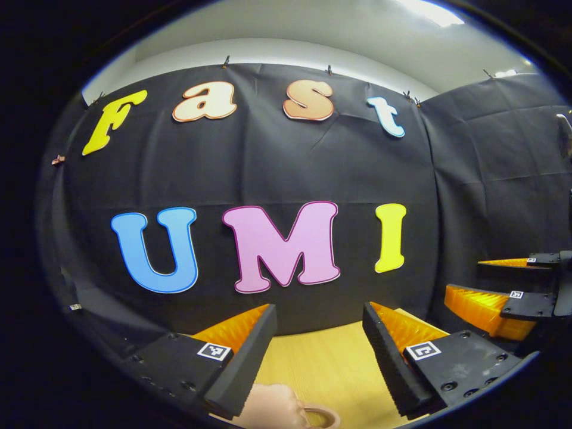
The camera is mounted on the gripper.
Which object has the greater depth, the spot at pixel (212, 330) or the spot at pixel (468, 203)?
Answer: The spot at pixel (468, 203) is the more distant one.
Looking at this photo, what's the depth of the light wooden table at (326, 357), in mm?
Answer: Roughly 498 mm.
For this image, determine the depth of the black cloth wall at (272, 173). (in mm)
Answer: The depth is 617 mm.
the camera and the spot at pixel (188, 247) more than 1000 mm apart? Write 1 for yes and 0 for no.
Answer: 0
What's the z-distance of the spot at pixel (159, 203) from the camera, in mm?
Answer: The spot at pixel (159, 203) sits about 560 mm away.
How much distance separates the camera from the spot at pixel (198, 250), in mm?
Answer: About 576 mm.
Does the spot at pixel (288, 212) fall at a range of less than 860 mm from the camera? Write 1 for yes and 0 for no.
Answer: 1
What is the distance between the camera and the spot at pixel (465, 270), in mm?
Answer: Maybe 575 mm.
